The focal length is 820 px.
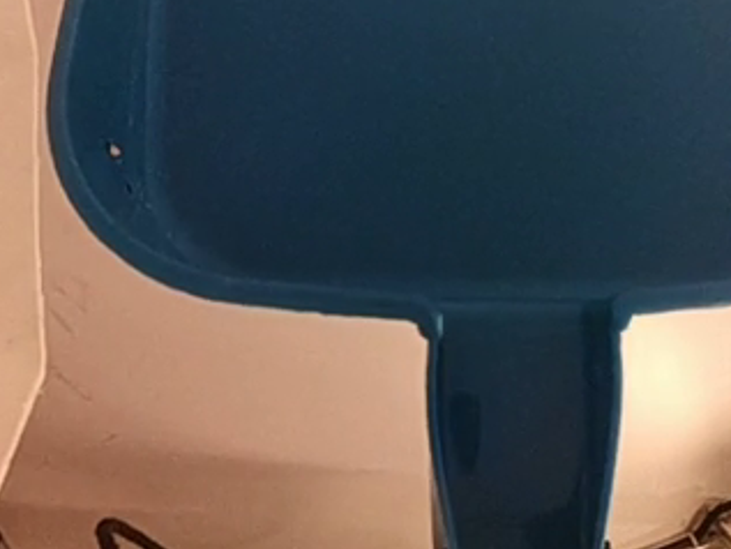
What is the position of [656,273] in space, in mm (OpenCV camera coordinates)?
(39, 0, 105)

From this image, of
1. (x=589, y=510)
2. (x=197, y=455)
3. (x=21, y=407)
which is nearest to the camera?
(x=589, y=510)

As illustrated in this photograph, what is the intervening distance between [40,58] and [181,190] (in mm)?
491

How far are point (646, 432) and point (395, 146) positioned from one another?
2.495 ft

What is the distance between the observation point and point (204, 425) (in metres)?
0.694

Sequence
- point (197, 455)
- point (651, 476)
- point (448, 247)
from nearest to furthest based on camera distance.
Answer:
point (448, 247) → point (197, 455) → point (651, 476)

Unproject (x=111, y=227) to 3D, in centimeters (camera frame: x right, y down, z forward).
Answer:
(-2.8, -0.5, 8.8)

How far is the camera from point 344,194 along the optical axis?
110mm

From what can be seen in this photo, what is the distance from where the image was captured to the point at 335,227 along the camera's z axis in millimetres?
109

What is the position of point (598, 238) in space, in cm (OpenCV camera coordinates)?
(3.1, -0.5, 10.7)

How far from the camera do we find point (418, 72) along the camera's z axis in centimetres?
11.4

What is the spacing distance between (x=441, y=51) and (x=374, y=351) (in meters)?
0.585

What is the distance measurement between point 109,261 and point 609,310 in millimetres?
580

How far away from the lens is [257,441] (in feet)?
2.328

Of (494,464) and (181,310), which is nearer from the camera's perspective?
(494,464)

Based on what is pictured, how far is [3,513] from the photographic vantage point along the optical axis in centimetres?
69.9

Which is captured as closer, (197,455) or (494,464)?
(494,464)

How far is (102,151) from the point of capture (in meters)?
0.098

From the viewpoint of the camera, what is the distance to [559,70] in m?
0.113

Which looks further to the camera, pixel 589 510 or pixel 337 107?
pixel 337 107

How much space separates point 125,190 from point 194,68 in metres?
0.023

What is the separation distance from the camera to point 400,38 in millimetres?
115

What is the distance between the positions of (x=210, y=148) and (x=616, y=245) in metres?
0.058
